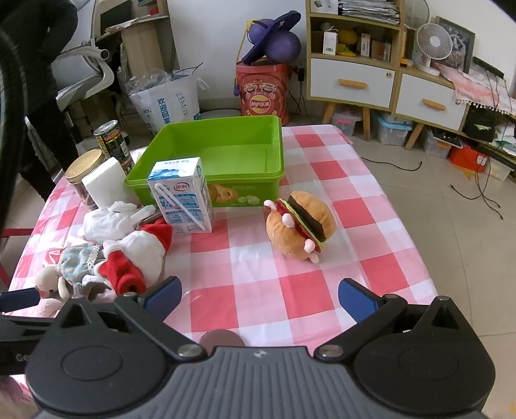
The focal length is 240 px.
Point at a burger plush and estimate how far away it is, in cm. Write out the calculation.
Pixel: (300, 223)
Opposite edges: (280, 252), (311, 194)
Size in the image = √((311 − 280)² + (252 − 194)²) = 66 px
True size ≈ 7.3 cm
Distance from the camera = focal length × true size ÷ size in the image = 240 × 7.3 ÷ 66 = 26.5 cm
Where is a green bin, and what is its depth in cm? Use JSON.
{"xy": [239, 150], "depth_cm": 47.9}
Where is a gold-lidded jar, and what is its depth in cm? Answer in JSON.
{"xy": [92, 159], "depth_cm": 32.6}
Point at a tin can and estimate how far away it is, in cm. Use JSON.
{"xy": [108, 134], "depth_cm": 35.9}
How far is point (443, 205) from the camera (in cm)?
75.4
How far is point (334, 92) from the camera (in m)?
0.88
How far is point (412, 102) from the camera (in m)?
0.79
